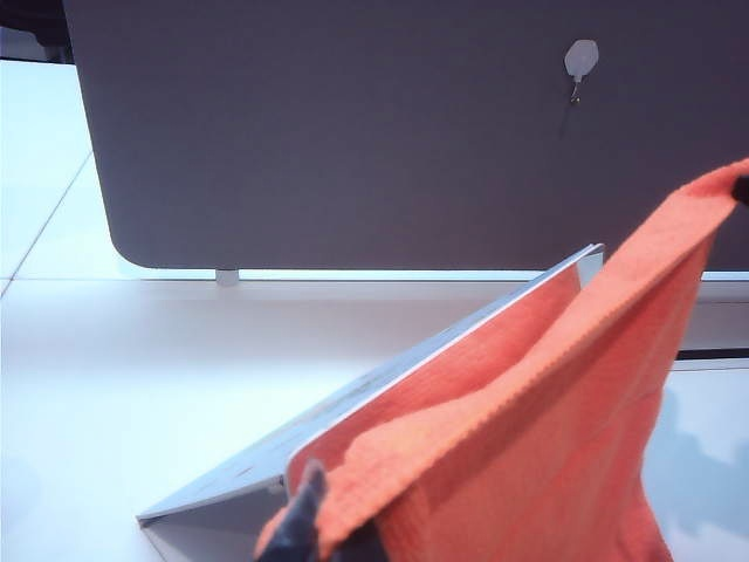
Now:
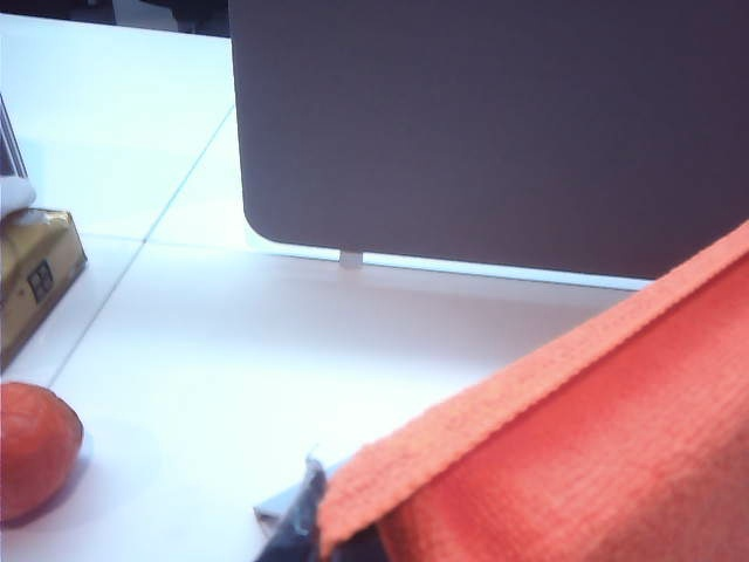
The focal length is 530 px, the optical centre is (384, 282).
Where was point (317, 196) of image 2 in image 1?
[185, 219]
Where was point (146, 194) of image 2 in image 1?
[11, 232]
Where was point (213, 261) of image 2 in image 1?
[85, 292]
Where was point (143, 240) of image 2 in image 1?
[10, 278]
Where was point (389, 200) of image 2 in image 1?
[256, 218]
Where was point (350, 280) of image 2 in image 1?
[229, 296]
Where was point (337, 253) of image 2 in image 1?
[213, 272]
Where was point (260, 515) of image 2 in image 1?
[143, 522]
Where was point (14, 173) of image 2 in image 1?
out of view
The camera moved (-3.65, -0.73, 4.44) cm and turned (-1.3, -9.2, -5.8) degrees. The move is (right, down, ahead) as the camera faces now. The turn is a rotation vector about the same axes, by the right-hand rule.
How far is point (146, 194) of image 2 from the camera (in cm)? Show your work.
Same point in image 1: (11, 232)
Lens distortion: small
Without the rotation = (11, 232) rotated by (1.3, 9.2, 5.8) degrees = (132, 195)
Disparity in x = 132 - 146 = -14 px
Pixels from centre = 132 - 384 = -252 px
Depth = (focal length × move right - pixels from centre × move ahead) / disparity = (530 × (-3.65) - (-252) × 4.44) / (-14) = (-1934.5 - (-1118.88)) / (-14) = -815.62 / (-14) = 58.3 cm
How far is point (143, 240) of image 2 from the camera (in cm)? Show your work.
Same point in image 1: (10, 278)
Lens distortion: small
Without the rotation = (10, 278) rotated by (1.3, 9.2, 5.8) degrees = (128, 237)
Disparity in x = 128 - 143 = -15 px
Pixels from centre = 128 - 384 = -256 px
Depth = (focal length × move right - pixels from centre × move ahead) / disparity = (530 × (-3.65) - (-256) × 4.44) / (-15) = (-1934.5 - (-1136.64)) / (-15) = -797.86 / (-15) = 53.2 cm
